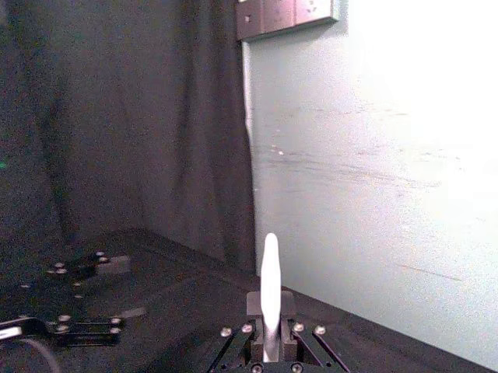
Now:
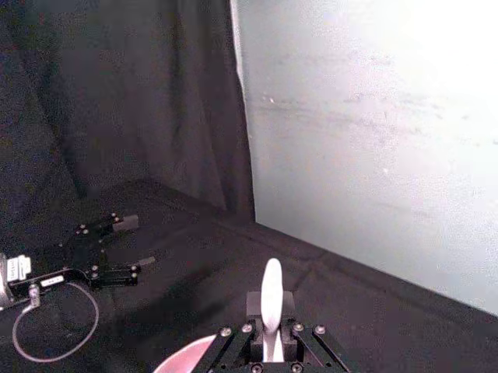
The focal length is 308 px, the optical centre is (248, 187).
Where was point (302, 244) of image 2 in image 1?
[320, 304]
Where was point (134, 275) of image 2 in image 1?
[115, 331]
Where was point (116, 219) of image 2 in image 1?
[102, 259]
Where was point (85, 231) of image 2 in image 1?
[61, 270]
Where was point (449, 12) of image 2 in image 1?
[463, 66]
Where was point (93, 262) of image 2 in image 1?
[63, 310]
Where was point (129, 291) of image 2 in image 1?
[106, 355]
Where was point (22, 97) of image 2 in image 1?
[21, 130]
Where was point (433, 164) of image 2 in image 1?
[458, 220]
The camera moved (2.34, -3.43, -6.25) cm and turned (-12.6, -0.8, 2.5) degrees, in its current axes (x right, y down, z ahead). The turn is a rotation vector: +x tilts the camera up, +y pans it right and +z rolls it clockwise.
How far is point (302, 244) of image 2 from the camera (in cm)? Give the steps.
Match in image 1: (320, 304)
Lens distortion: small
With the camera's turn undone = (320, 304) rotated by (12.6, 0.8, -2.5) degrees = (324, 229)
Disparity in x = 324 - 302 = 22 px
Pixels from centre = 324 - 248 = 76 px
Depth = (focal length · move right - pixels from centre · move ahead) / disparity = (308 · 2.34 - 76 · (-6.25)) / 22 = (720.72 - (-475)) / 22 = 1195.72 / 22 = 54.4 cm
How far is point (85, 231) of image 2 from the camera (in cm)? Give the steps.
Match in image 1: (61, 270)
Lens distortion: small
With the camera's turn undone = (61, 270) rotated by (12.6, 0.8, -2.5) degrees = (76, 208)
Disparity in y = 208 - 231 = -23 px
Pixels from centre = 208 - 187 = 21 px
Depth = (focal length · move down - pixels from centre · move ahead) / disparity = (308 · (-3.43) - 21 · (-6.25)) / (-23) = (-1056.44 - (-131.25)) / (-23) = -925.19 / (-23) = 40.2 cm
